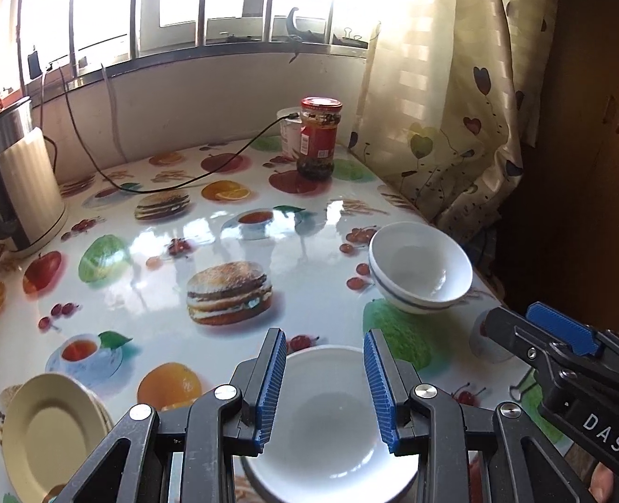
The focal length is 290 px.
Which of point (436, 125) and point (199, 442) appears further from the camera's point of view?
point (436, 125)

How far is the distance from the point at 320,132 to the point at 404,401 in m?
0.423

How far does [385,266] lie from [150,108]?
0.549 metres

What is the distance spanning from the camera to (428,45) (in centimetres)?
40.6

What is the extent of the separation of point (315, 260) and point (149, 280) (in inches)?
7.88

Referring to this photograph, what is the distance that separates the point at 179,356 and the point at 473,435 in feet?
0.823

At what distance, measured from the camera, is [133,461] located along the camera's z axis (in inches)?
1.80

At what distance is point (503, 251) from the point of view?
2.732 feet

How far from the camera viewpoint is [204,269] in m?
0.318

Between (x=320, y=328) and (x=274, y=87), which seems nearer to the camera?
(x=320, y=328)

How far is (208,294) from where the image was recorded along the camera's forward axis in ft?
0.962

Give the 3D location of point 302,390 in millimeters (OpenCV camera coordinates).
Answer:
(-5, 89, 170)

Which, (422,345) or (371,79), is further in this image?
(371,79)

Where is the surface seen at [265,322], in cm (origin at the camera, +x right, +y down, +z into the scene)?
(-4.4, 6.9, 27.4)

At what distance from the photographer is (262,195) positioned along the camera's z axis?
43.9 cm

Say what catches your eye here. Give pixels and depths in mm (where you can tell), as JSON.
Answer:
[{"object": "ribbed kettle", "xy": [20, 184]}, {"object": "red-lidded glass jar", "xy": [320, 137]}, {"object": "smooth white bowl", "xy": [329, 423], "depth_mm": 164}]

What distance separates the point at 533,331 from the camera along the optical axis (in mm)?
104

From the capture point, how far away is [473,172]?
0.571m
